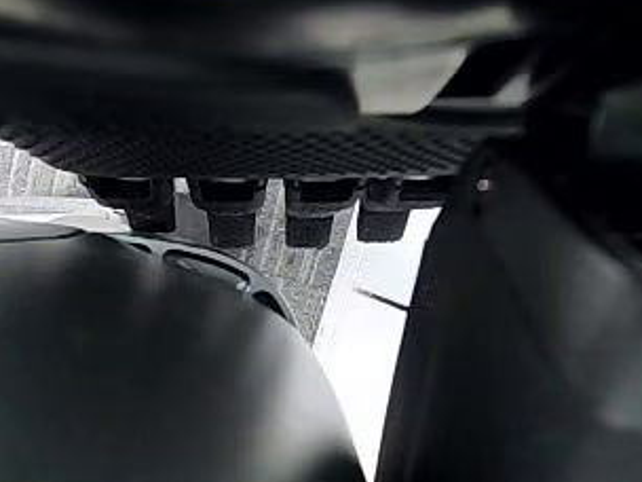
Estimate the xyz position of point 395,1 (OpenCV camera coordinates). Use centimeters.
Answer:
(0.5, -1.7, 5.1)

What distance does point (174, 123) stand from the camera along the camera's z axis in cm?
7.2

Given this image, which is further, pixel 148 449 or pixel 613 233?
pixel 148 449

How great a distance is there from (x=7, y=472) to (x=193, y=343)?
1.37 inches

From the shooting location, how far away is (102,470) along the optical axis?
0.207 ft

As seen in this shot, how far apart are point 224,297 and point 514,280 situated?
0.202 ft

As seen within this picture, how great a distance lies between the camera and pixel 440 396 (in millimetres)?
62

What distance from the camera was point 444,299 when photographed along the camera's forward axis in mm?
64

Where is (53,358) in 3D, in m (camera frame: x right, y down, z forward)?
(-0.035, 0.015, 0.078)

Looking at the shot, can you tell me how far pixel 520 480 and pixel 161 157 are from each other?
58 mm

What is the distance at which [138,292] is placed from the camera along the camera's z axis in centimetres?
9.8

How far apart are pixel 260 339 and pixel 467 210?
0.047 metres

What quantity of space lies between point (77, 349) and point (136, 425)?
0.054 ft

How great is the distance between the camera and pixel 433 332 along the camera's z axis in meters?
0.065

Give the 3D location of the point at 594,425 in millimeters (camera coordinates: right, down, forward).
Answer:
(20, 14, 46)

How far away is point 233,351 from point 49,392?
0.028 metres

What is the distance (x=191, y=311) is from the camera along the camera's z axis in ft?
0.319

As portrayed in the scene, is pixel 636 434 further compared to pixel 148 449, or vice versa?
pixel 148 449

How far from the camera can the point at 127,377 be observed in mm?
79

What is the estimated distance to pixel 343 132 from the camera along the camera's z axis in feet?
0.236
